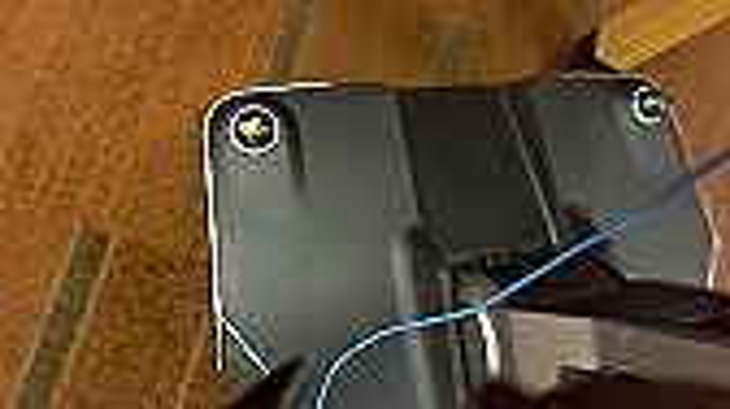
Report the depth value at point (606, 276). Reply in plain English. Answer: 14.5 in.
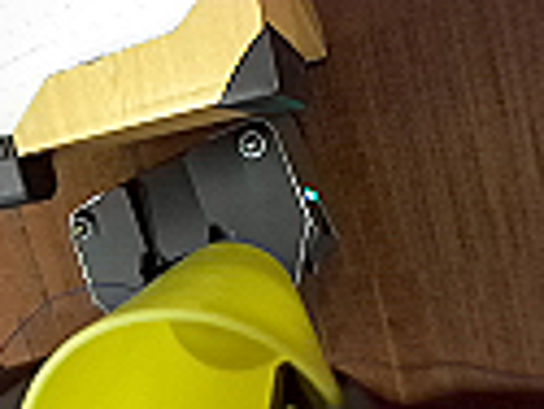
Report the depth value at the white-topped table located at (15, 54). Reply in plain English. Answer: 14.3 in.
